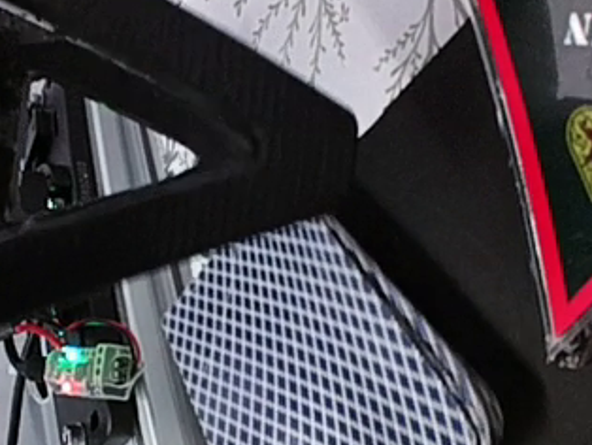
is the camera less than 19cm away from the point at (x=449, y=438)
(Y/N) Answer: Y.
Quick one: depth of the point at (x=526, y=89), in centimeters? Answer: 8.5
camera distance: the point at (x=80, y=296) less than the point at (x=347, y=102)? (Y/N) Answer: Y.
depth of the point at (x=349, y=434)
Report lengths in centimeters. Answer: 10.5
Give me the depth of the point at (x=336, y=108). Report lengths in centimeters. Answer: 8.9
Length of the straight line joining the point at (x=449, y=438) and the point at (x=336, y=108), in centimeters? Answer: 5.1
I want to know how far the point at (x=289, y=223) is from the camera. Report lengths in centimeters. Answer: 8.7
